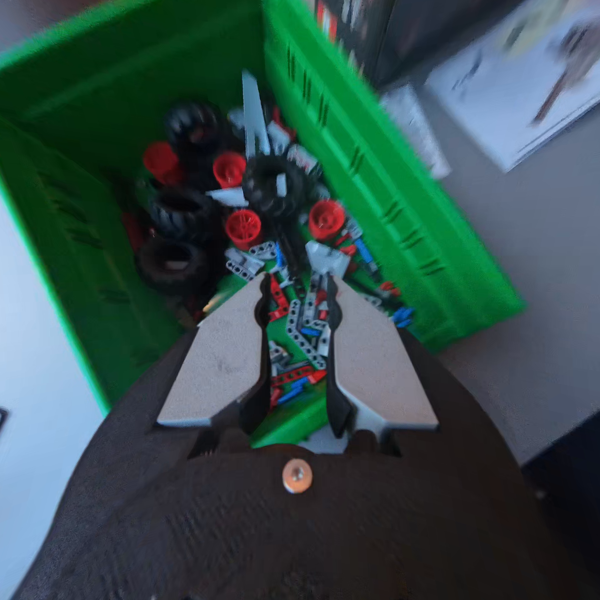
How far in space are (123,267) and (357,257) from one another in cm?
19.3

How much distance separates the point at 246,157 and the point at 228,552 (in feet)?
0.852

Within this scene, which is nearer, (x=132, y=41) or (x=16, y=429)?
(x=132, y=41)

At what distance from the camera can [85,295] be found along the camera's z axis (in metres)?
0.147

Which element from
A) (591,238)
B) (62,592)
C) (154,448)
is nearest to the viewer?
(62,592)

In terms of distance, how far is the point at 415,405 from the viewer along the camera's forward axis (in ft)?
0.219

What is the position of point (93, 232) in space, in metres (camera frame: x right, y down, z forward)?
(-0.151, -0.050, 0.184)

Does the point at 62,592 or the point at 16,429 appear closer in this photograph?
the point at 62,592

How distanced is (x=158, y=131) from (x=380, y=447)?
285 millimetres

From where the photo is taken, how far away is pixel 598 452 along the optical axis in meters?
0.297

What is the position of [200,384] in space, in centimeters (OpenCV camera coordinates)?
(-2.8, 2.4, 7.2)

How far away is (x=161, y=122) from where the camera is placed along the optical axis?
0.217 metres

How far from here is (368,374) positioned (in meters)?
0.075

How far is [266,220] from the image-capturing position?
0.226 m

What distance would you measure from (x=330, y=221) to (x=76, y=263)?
0.615ft

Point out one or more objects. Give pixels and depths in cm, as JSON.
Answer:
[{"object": "open green bin", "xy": [373, 201], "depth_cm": 19.1}]

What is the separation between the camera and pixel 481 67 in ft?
0.861

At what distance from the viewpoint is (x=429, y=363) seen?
0.079m
